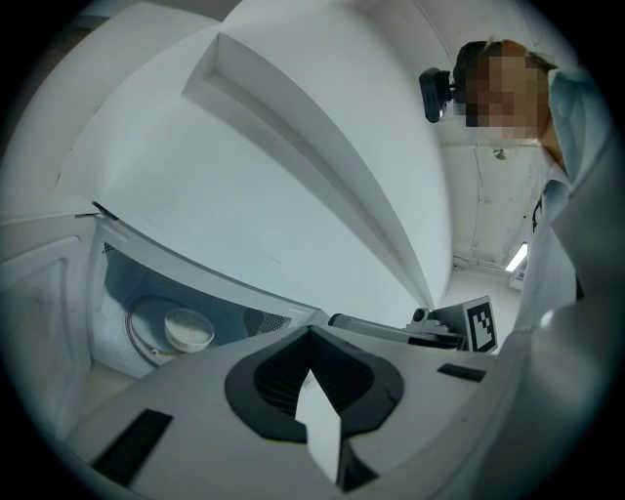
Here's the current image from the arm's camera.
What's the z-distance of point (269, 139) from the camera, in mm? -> 399 millimeters, roughly.
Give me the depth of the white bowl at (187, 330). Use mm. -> 206 millimeters from the camera.
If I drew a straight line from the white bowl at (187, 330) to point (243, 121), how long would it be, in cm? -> ~56.2 centimeters
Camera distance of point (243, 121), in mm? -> Point (243, 121) sits about 343 millimeters away.
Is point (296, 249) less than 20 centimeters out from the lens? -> Nope.
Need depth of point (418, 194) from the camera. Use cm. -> Approximately 74.6 centimeters.
